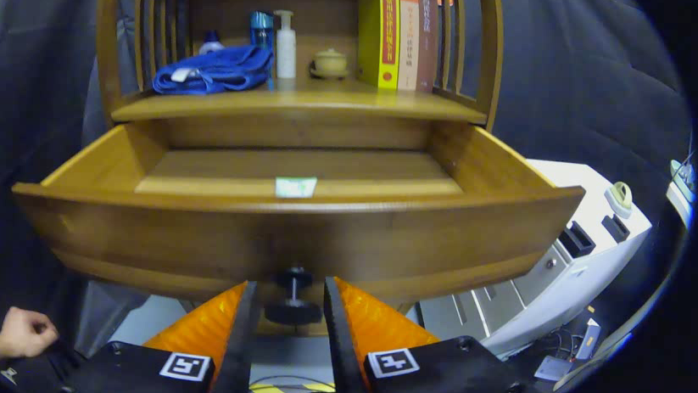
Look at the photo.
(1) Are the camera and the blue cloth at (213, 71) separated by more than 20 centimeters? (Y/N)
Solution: Y
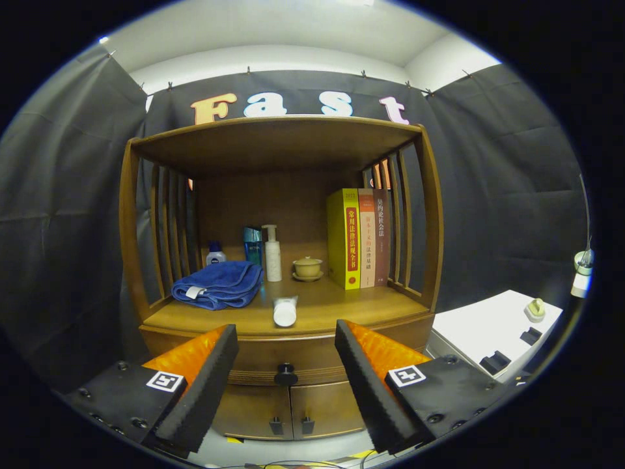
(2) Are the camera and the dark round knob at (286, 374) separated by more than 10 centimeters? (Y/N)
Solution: Y
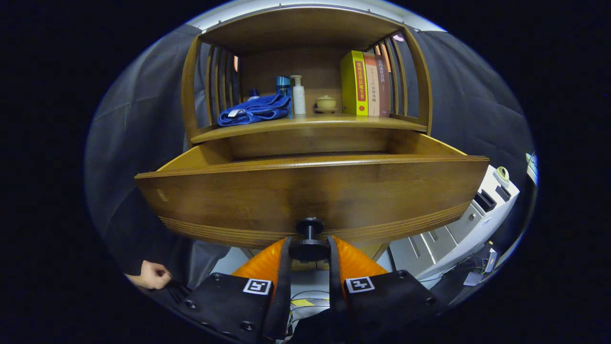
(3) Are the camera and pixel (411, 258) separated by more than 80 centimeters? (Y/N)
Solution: N
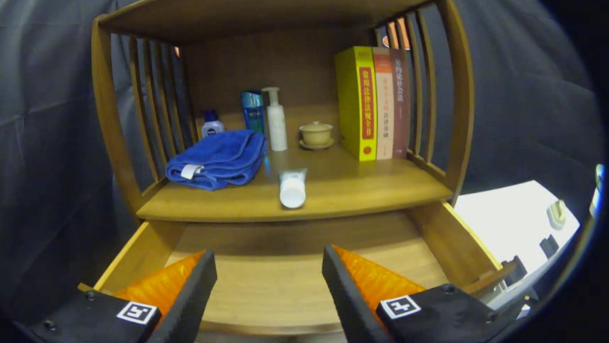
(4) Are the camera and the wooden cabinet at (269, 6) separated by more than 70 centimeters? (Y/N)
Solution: N
